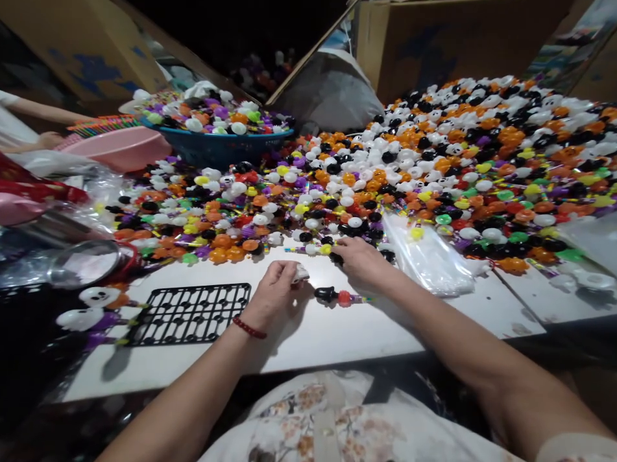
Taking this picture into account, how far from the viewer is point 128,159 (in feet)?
2.584

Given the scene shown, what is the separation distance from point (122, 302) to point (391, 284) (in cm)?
45.7

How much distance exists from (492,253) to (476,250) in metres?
0.030

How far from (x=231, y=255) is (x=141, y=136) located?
72.1 centimetres

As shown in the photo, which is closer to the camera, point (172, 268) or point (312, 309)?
point (312, 309)

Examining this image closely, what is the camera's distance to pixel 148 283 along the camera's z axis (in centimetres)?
48.8

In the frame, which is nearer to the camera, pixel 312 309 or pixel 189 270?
pixel 312 309

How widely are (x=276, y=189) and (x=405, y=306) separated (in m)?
0.399

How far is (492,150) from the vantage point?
49.0cm

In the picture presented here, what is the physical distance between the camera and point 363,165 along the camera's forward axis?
1.795ft

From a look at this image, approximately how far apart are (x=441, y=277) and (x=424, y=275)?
1.30 inches

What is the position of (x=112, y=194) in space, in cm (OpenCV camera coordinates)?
(-57.0, -14.4, 65.9)

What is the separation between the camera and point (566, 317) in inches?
12.60

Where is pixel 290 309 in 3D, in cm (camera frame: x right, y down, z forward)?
(-3.2, 19.7, 39.1)

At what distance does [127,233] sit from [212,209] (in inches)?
9.43

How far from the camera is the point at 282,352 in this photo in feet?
1.123

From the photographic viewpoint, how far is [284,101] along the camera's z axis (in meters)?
0.704

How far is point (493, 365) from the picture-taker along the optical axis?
0.210m

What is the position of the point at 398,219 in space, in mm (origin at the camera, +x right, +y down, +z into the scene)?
(228, -38, 501)

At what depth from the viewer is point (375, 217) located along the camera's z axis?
479 millimetres
